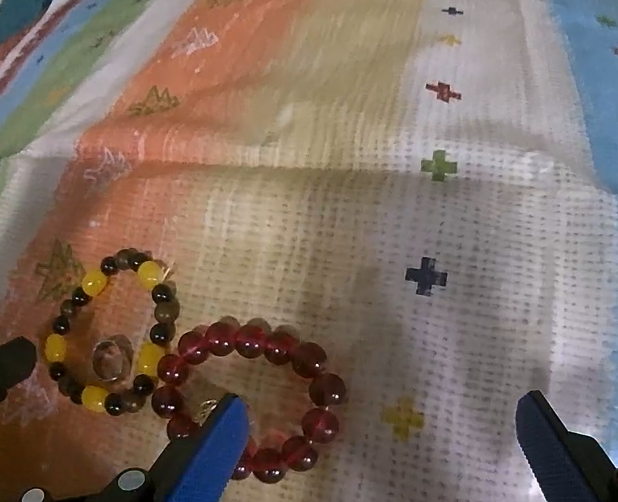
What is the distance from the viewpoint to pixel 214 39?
0.875 ft

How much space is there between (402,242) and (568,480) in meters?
0.112

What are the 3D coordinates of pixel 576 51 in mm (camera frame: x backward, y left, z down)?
(-208, -180, -153)

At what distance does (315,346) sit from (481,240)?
79mm

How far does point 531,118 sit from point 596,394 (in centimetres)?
14.5

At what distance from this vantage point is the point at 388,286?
0.150 meters

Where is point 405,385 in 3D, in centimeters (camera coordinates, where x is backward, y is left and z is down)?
(-13.1, -3.3, 4.8)

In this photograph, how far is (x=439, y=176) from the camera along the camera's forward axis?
16.8cm

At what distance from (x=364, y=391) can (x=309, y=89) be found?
0.543ft

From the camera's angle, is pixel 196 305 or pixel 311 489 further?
pixel 196 305

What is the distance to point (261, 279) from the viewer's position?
0.164m

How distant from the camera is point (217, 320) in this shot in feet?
0.524

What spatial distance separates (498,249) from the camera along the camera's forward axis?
0.481 feet

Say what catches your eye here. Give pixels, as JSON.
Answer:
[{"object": "silver ring", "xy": [111, 357]}]

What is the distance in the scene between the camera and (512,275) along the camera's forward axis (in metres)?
0.140

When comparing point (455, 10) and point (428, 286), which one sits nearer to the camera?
point (428, 286)

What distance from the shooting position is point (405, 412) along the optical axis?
0.415 ft

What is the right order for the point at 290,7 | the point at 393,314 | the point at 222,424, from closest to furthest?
1. the point at 222,424
2. the point at 393,314
3. the point at 290,7
